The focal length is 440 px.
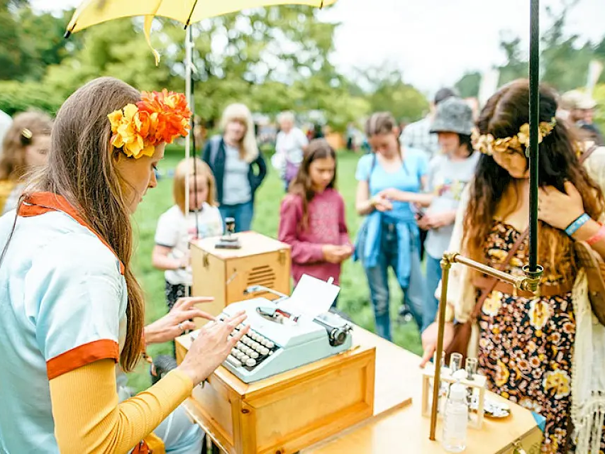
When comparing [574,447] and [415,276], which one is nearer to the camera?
[574,447]

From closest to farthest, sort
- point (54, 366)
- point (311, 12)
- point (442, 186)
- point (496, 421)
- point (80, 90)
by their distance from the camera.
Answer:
point (54, 366) → point (80, 90) → point (496, 421) → point (442, 186) → point (311, 12)

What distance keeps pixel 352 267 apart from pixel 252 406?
14.1 feet

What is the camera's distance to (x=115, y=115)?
110cm

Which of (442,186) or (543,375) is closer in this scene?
(543,375)

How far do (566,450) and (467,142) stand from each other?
2.01 metres

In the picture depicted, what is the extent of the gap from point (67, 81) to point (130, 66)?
4131 mm

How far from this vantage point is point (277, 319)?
1.44 metres

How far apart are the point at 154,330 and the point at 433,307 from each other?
2067 millimetres

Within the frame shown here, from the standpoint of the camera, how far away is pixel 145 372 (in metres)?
3.22

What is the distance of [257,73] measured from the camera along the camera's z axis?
17.0 meters

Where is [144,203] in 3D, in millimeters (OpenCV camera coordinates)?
(-3071, -462, 8705)

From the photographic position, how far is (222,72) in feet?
53.9

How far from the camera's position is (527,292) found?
5.38ft

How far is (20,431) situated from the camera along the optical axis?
107 cm

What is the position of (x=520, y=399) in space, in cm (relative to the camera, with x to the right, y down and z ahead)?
(82, 65, 166)

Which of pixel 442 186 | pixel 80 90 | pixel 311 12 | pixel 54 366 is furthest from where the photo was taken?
pixel 311 12

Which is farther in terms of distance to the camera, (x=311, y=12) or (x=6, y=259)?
(x=311, y=12)

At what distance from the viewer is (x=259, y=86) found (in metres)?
17.0

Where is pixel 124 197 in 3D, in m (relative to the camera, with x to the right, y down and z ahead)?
(-0.48, -0.08, 1.20)

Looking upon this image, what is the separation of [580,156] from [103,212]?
5.38ft

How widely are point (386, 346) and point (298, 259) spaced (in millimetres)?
1062

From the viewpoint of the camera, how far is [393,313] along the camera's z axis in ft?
13.7
